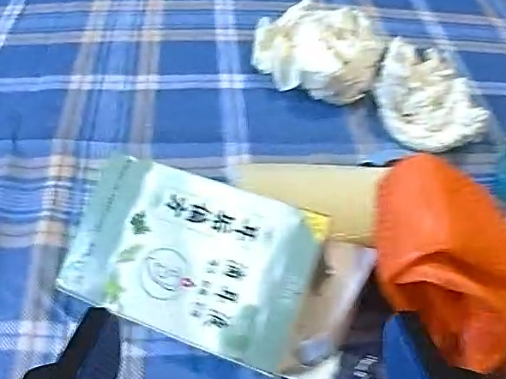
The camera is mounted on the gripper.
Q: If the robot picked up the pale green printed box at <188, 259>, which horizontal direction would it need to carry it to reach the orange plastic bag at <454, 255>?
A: right
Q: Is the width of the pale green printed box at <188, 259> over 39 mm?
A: yes
